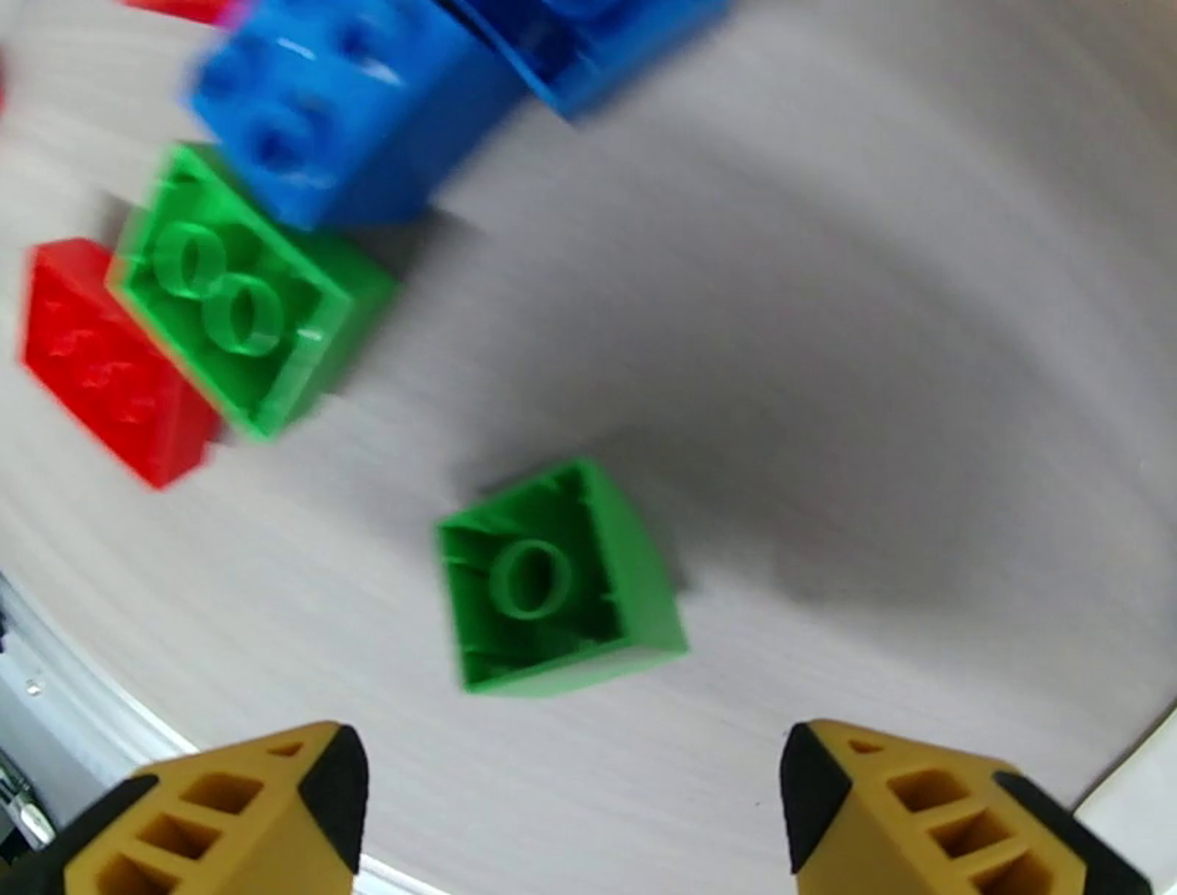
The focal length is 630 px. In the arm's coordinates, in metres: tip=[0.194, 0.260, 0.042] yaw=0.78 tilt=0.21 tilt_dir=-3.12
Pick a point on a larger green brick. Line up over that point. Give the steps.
Larger green brick: pixel (243, 309)
Spot straight below the gripper: (623, 639)
Gap right in the picture ≈ -0.061 m
Gap up in the picture ≈ 0.069 m
Picture right, in the arm's axes = (cos(yaw), sin(yaw)) = (cos(0.78), sin(0.78)) = (0.711, 0.703)
Picture up, in the arm's axes = (-sin(yaw), cos(yaw)) = (-0.703, 0.711)
Move = gap right · picture right + gap up · picture up = -0.061 · (0.711, 0.703) + 0.069 · (-0.703, 0.711) = (-0.092, 0.006) m
New position = tip + move = (0.194, 0.260) + (-0.092, 0.006) = (0.102, 0.266) m
Length of the move = √((-0.092)² + 0.006²) = 0.092 m
Already lined up (within 0.02 m)? 0.092 ≥ 0.02, so no
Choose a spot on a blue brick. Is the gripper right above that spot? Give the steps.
Blue brick: pixel (339, 118)
Spot straight below the gripper: (623, 639)
Gap right in the picture ≈ -0.029 m
Gap up in the picture ≈ 0.092 m
Picture right, in the arm's axes = (cos(yaw), sin(yaw)) = (cos(0.78), sin(0.78)) = (0.711, 0.703)
Picture up, in the arm's axes = (-sin(yaw), cos(yaw)) = (-0.703, 0.711)
Move = gap right · picture right + gap up · picture up = -0.029 · (0.711, 0.703) + 0.092 · (-0.703, 0.711) = (-0.085, 0.045) m
New position = tip + move = (0.194, 0.260) + (-0.085, 0.045) = (0.109, 0.305) m
Length of the move = √((-0.085)² + 0.045²) = 0.096 m
Lined up (within 0.02 m)? 0.096 ≥ 0.02, so no
